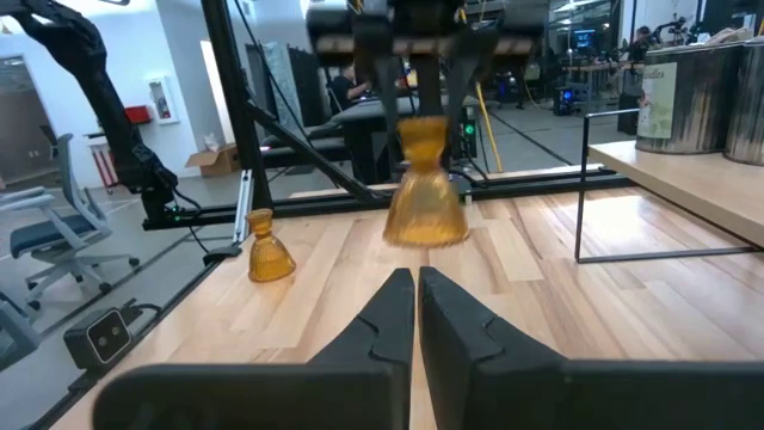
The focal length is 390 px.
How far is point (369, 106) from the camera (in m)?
1.344
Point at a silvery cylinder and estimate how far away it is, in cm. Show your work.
Location: (690, 72)
Edges: (682, 153), (694, 47)
Size in pixels = sqrt((694 - 682)^2 + (153 - 47)^2) = 107 px
Actual size: about 8.9 cm
Depth = focal length * actual size / size in pixels = 390 * 8.9 / 107 = 32.4 cm
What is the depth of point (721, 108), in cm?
32.7
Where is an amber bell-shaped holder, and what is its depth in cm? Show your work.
Location: (425, 216)
Edges: (425, 117), (425, 246)
Size in pixels = 246 - 117 = 129 px
Actual size: about 9.3 cm
Depth = focal length * actual size / size in pixels = 390 * 9.3 / 129 = 28.1 cm
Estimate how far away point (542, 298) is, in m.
0.421
